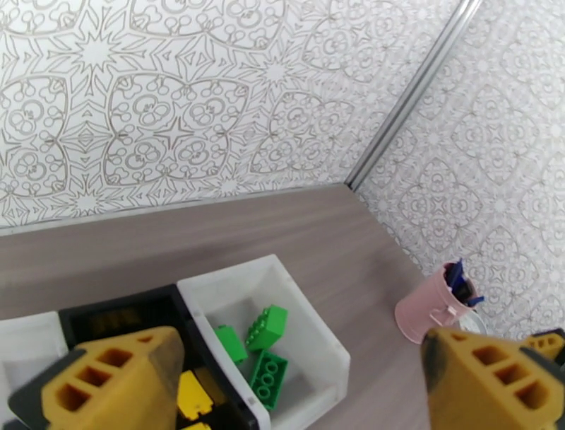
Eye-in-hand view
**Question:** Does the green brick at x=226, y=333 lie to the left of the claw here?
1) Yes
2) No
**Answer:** 1

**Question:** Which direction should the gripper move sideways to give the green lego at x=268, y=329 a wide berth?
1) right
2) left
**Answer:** 1

